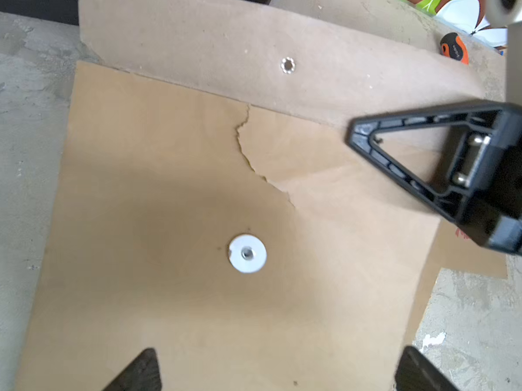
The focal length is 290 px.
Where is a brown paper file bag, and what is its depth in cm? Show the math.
Location: (279, 343)
Edges: (43, 263), (404, 334)
Size in pixels = √((404 − 43)² + (334 − 263)²) = 368 px
Physical size ≈ 22.5 cm
Depth = focal length × physical size / size in pixels = 290 × 22.5 / 368 = 17.7 cm
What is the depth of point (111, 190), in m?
0.165
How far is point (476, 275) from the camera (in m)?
0.409
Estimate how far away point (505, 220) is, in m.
0.142
